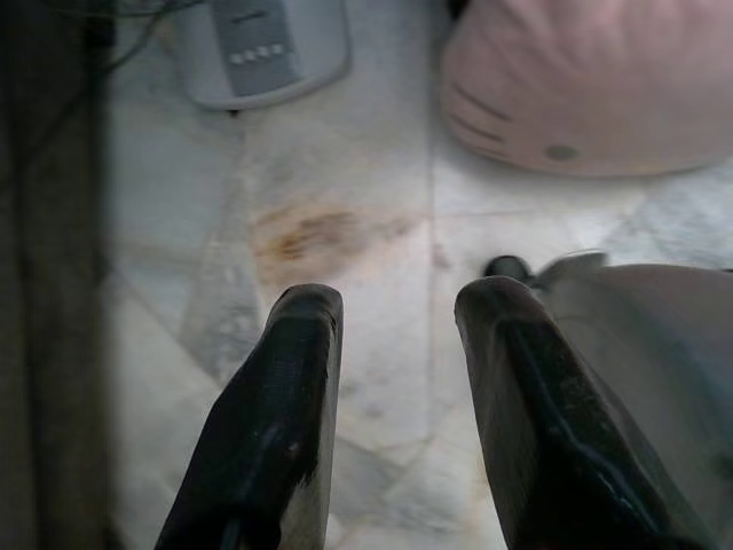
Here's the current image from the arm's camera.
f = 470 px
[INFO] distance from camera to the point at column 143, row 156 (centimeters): 72.5
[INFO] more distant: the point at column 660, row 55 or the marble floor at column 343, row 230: marble floor at column 343, row 230
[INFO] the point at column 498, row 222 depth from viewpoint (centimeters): 62.0
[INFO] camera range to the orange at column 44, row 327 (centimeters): No orange in view
